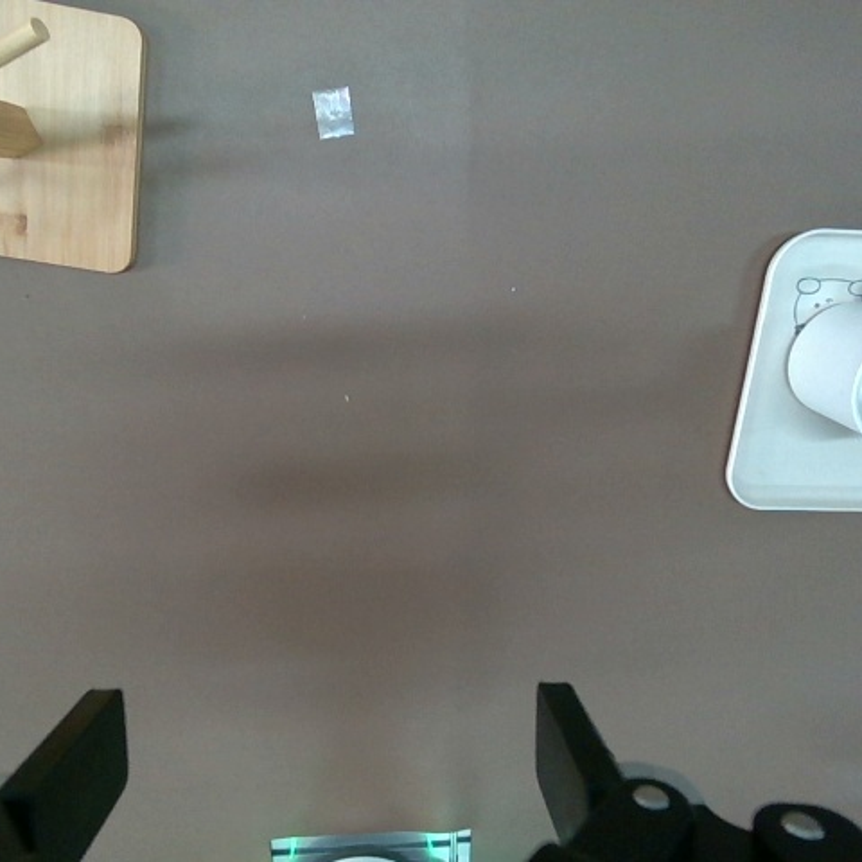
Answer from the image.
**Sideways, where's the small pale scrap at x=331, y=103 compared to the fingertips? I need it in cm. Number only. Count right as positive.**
-2.2

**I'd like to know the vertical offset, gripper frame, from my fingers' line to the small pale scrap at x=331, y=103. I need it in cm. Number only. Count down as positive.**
-25.8

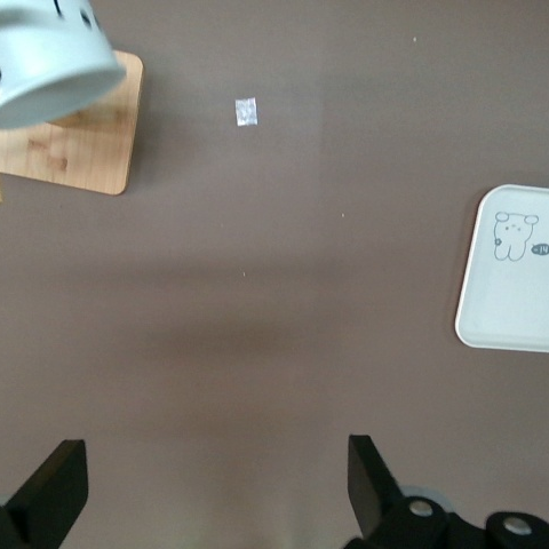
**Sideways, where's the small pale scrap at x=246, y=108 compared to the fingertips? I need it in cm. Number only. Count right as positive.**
0.7

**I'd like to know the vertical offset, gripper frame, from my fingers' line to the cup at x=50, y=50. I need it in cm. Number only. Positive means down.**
-18.0

